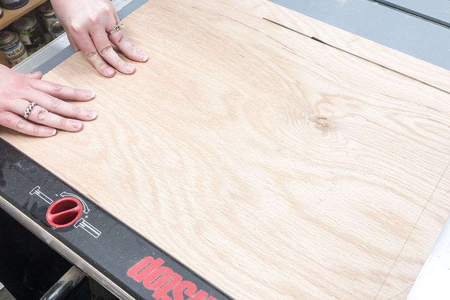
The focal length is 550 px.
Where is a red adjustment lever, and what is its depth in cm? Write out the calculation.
Position in the image: (64, 212)
Edges: (47, 221), (80, 203)
Size in the image = √((80 − 47)² + (221 − 203)²) = 38 px
Real size ≈ 4.6 cm
Distance = focal length × real size / size in the image = 550 × 4.6 / 38 = 66.6 cm
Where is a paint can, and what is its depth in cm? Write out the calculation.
Position in the image: (30, 33)
Edges: (20, 17), (39, 49)
Size in the image = √((39 − 20)² + (49 − 17)²) = 37 px
Real size ≈ 8.6 cm
Distance = focal length × real size / size in the image = 550 × 8.6 / 37 = 127.8 cm
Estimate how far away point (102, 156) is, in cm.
69.6
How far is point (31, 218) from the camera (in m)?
0.659
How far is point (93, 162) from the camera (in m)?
0.692
